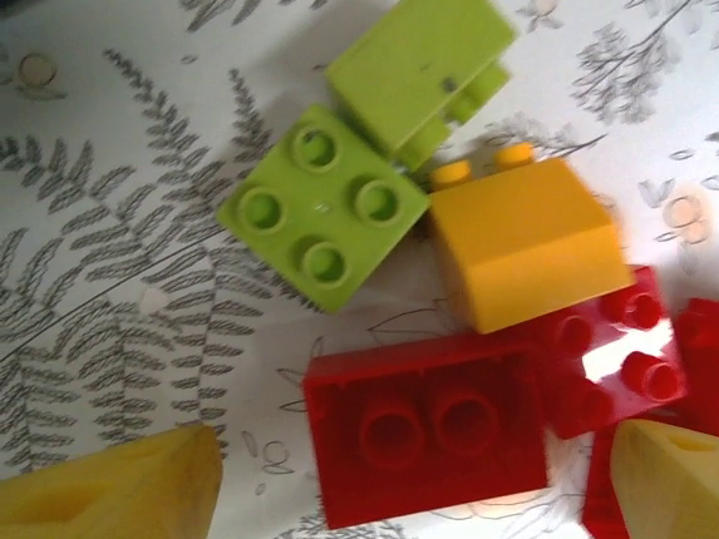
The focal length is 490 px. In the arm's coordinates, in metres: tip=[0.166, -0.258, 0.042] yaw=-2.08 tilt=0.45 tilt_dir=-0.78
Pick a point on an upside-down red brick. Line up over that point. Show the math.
Upside-down red brick: pixel (427, 429)
Going straight down, the gripper lands at: (410, 431)
Gap right in the image ≈ 0.004 m
Gap up in the image ≈ -0.001 m
Image right, in the arm's axes = (cos(yaw), sin(yaw)) = (cos(-2.08), sin(-2.08)) = (-0.487, -0.873)
Image up, in the arm's axes = (-sin(yaw), cos(yaw)) = (0.873, -0.487)
Move = gap right × image right + gap up × image up = 0.004 × (-0.487, -0.873) + (-0.001) × (0.873, -0.487) = (-0.003, -0.003) m
New position = tip + move = (0.166, -0.258) + (-0.003, -0.003) = (0.163, -0.261) m
Distance to move = √((-0.003)² + (-0.003)²) = 0.004 m
Lined up to begin with (within 0.02 m)? 0.004 < 0.02, so yes
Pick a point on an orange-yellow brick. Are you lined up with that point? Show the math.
Orange-yellow brick: pixel (528, 241)
Going straight down, the gripper lands at: (410, 431)
Gap right in the image ≈ 0.022 m
Gap up in the image ≈ 0.039 m
Image right, in the arm's axes = (cos(yaw), sin(yaw)) = (cos(-2.08), sin(-2.08)) = (-0.487, -0.873)
Image up, in the arm's axes = (-sin(yaw), cos(yaw)) = (0.873, -0.487)
Move = gap right × image right + gap up × image up = 0.022 × (-0.487, -0.873) + 0.039 × (0.873, -0.487) = (0.023, -0.038) m
New position = tip + move = (0.166, -0.258) + (0.023, -0.038) = (0.189, -0.296) m
Distance to move = √(0.023² + (-0.038)²) = 0.044 m
Lined up (within 0.02 m)? 0.044 ≥ 0.02, so no
